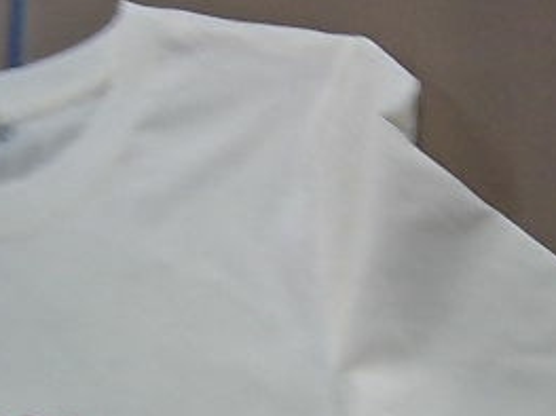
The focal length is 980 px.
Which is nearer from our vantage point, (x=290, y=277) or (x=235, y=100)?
(x=290, y=277)

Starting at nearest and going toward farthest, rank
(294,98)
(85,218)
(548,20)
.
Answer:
(548,20), (294,98), (85,218)

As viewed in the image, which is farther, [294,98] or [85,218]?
[85,218]

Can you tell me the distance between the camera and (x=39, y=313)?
0.479 meters

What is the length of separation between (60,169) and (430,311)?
0.214m

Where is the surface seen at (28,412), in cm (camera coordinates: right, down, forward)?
(-11.9, 9.8, 46.4)

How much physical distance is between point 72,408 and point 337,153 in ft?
0.559

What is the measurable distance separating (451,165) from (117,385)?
0.590 feet

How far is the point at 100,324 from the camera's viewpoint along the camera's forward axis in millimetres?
458

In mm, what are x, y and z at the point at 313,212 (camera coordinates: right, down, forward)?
(15, 2, 418)

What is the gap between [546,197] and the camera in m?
0.368

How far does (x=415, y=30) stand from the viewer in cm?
41.6

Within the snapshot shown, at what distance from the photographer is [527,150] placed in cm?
37.7

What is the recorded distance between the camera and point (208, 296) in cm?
43.1

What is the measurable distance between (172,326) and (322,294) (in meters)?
0.075

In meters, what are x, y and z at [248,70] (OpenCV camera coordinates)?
(-0.013, -0.062, 0.455)

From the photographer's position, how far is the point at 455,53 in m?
0.404

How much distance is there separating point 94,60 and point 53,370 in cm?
15.7

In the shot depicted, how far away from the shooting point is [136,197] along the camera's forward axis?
46.9 cm

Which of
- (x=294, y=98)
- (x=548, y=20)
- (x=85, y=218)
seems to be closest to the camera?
(x=548, y=20)

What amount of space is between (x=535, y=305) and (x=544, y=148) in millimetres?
61

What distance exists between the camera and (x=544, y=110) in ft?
1.239
